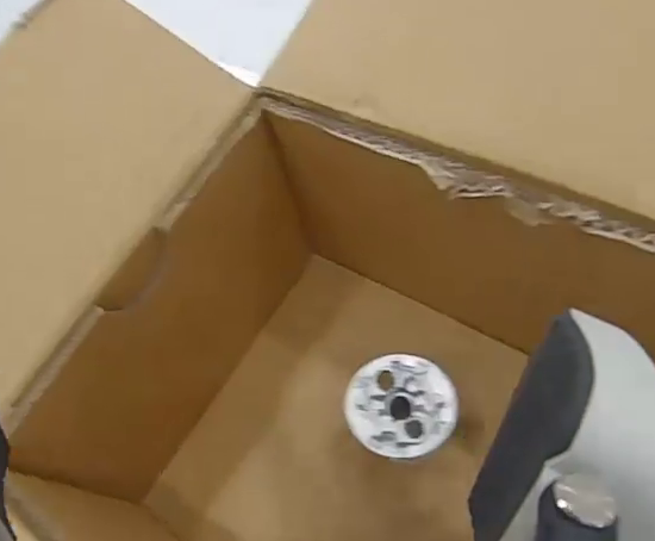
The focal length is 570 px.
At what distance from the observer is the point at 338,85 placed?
0.967 ft

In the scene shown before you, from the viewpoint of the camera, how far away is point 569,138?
250 millimetres

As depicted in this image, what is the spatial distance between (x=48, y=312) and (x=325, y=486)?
19.9 cm

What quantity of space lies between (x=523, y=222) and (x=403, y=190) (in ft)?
0.212

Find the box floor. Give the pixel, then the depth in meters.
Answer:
[297,527], 0.347 meters

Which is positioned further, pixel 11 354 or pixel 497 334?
pixel 497 334

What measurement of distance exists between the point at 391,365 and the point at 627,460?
25.0 cm

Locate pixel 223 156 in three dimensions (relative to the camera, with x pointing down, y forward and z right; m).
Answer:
(-0.053, 0.299, -0.055)

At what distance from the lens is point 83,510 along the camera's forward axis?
269 mm

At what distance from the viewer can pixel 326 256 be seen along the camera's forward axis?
1.420 feet

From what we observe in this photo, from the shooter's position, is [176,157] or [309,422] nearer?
[176,157]

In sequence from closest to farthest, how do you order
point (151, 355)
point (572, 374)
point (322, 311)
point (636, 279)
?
point (572, 374)
point (636, 279)
point (151, 355)
point (322, 311)

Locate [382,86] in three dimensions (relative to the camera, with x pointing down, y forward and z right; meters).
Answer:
(-0.084, 0.287, 0.026)

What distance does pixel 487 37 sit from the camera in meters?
0.281

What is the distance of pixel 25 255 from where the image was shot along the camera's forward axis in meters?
0.270

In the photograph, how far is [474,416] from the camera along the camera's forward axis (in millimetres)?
361

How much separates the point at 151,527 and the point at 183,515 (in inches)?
1.47

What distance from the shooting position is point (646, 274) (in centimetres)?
24.1
